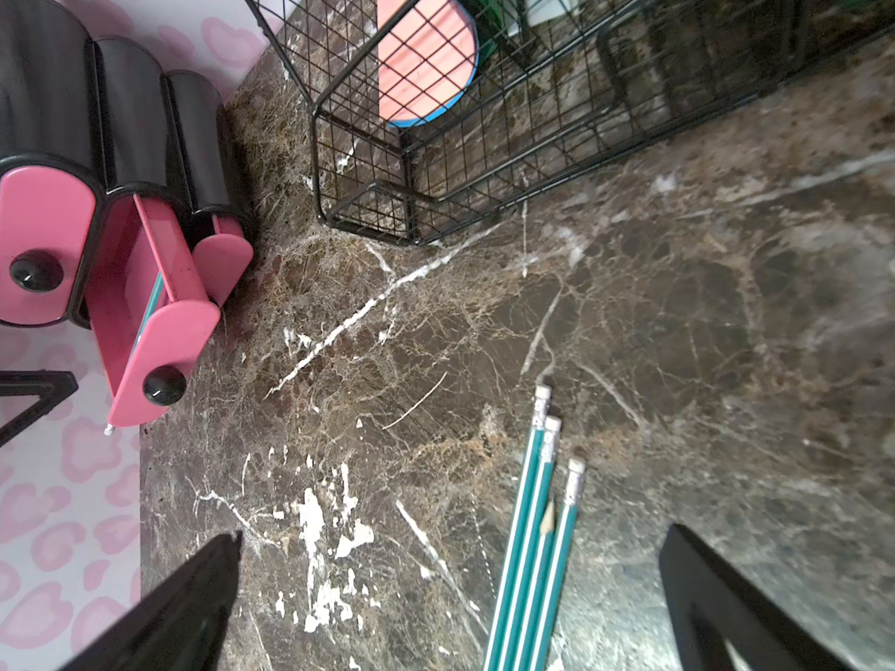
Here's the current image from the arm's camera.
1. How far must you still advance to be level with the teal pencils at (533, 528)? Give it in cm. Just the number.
7
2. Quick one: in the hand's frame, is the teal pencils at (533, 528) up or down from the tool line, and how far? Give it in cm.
8 down
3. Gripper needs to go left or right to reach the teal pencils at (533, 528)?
right
